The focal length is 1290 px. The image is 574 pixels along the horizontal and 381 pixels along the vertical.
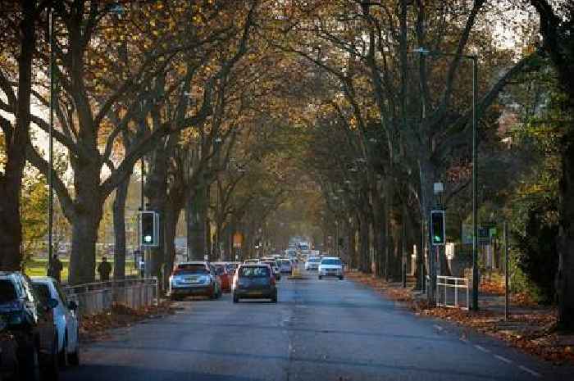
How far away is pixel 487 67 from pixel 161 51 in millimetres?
21434

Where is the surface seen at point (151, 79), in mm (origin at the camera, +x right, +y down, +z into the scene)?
(-3963, -3256, 37781)

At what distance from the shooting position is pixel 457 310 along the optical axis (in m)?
41.5

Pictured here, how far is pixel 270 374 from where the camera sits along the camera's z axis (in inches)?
787

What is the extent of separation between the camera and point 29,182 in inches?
2918

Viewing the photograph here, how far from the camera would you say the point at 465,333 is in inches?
1238

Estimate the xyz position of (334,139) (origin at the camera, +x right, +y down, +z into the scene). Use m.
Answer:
(2.91, -3.08, 78.38)

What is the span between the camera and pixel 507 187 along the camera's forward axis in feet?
246

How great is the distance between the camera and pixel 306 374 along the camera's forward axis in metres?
19.9

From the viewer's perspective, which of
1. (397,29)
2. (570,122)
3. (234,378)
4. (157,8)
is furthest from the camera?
(397,29)

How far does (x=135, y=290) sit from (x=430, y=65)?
16.0m

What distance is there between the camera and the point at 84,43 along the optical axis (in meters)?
33.9

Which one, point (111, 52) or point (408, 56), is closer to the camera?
point (111, 52)

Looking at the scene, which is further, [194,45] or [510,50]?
[510,50]

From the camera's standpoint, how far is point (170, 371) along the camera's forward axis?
2053 centimetres

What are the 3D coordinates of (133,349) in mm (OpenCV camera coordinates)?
(-3060, 3166, 25750)

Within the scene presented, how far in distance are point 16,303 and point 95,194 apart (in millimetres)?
21965

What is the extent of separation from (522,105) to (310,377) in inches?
2263

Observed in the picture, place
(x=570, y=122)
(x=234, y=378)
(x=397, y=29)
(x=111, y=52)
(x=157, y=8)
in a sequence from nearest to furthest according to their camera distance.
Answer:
(x=234, y=378), (x=570, y=122), (x=157, y=8), (x=111, y=52), (x=397, y=29)

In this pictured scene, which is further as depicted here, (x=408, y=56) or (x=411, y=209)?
(x=411, y=209)

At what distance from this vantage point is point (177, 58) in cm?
4138

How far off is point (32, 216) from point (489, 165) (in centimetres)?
2606

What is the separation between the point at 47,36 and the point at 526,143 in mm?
40444
